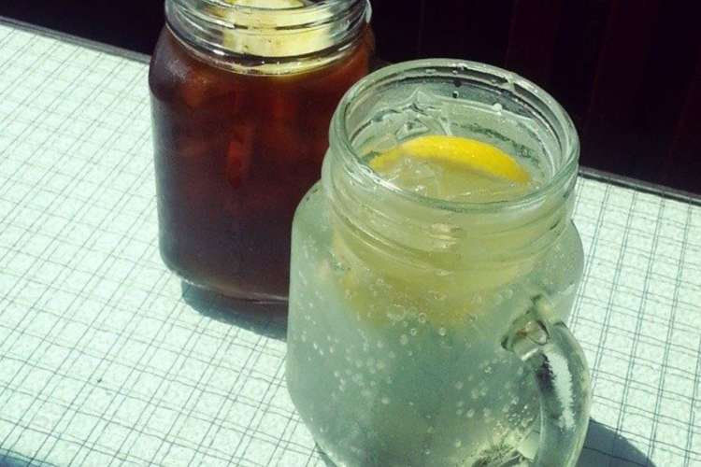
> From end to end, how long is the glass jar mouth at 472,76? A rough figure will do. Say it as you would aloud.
seventy millimetres
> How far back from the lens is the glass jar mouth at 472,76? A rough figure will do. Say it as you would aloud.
four hundred seventy-seven millimetres
